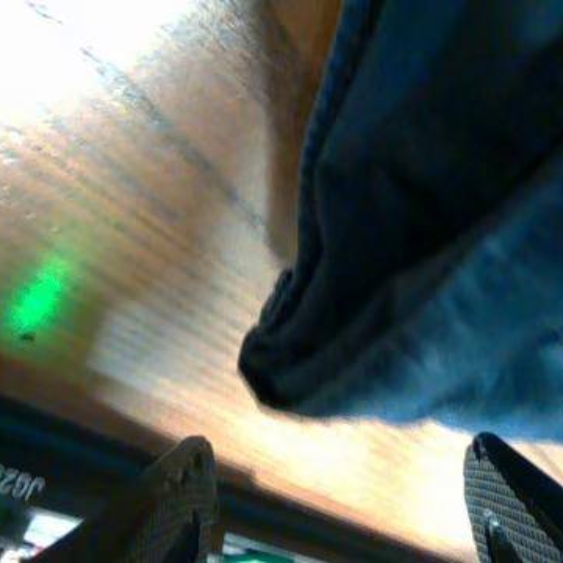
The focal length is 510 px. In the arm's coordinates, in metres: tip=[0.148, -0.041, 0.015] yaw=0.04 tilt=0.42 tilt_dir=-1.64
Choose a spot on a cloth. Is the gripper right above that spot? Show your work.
Cloth: at (557, 286)
Where the gripper would land: (338, 383)
Gap right in the image ≈ 0.038 m
Gap up in the image ≈ 0.024 m
Image right, in the arm's axes = (cos(yaw), sin(yaw)) = (cos(0.04), sin(0.04)) = (0.999, 0.040)
Image up, in the arm's axes = (-sin(yaw), cos(yaw)) = (-0.040, 0.999)
Move = gap right × image right + gap up × image up = 0.038 × (0.999, 0.040) + 0.024 × (-0.040, 0.999) = (0.037, 0.025) m
Target = tip + move = (0.148, -0.041) + (0.037, 0.025) = (0.185, -0.016) m
Length of the move = √(0.037² + 0.025²) = 0.045 m
Lined up (within 0.02 m)? 0.045 ≥ 0.02, so no
